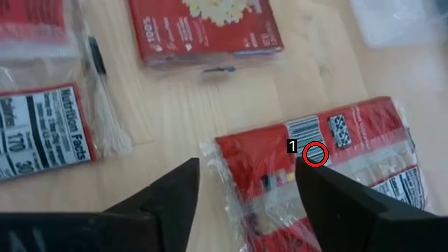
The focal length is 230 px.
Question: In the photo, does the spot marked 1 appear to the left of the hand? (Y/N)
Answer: N.

